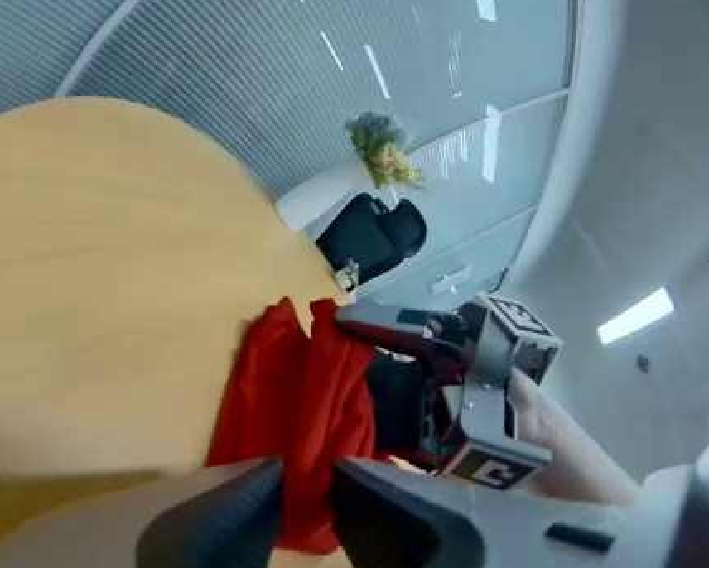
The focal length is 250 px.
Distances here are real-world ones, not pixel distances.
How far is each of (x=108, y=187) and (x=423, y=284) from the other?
2.549m

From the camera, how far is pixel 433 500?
0.181ft

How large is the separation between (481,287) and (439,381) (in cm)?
353.8

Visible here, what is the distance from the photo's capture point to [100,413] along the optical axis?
0.234 feet

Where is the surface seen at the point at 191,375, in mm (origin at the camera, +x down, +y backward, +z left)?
(60, -139, 111)

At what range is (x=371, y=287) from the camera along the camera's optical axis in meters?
2.197

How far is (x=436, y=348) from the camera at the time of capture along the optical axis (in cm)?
18.0

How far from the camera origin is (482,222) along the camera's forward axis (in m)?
1.956

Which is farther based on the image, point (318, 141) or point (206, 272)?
point (318, 141)

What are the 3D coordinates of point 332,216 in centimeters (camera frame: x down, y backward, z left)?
(-36.2, -133.1, 11.2)

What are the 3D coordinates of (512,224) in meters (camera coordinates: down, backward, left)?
(-0.567, -2.148, -1.414)

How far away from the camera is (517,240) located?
8.182 feet

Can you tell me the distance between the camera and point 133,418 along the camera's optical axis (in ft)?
0.282

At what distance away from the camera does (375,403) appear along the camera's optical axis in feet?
0.591

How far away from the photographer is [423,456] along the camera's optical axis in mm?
152

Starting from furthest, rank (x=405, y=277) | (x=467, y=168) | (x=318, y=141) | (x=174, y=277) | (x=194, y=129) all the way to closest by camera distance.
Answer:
(x=405, y=277) → (x=467, y=168) → (x=318, y=141) → (x=194, y=129) → (x=174, y=277)

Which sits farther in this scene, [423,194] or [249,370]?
[423,194]

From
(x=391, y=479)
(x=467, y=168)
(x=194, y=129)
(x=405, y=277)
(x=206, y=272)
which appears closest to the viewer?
(x=391, y=479)

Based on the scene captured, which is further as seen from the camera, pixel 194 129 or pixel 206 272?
pixel 194 129

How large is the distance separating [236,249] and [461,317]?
0.881 ft

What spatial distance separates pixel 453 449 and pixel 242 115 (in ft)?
3.450

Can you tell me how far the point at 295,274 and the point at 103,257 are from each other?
14.16 inches

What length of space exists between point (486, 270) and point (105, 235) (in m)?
3.213
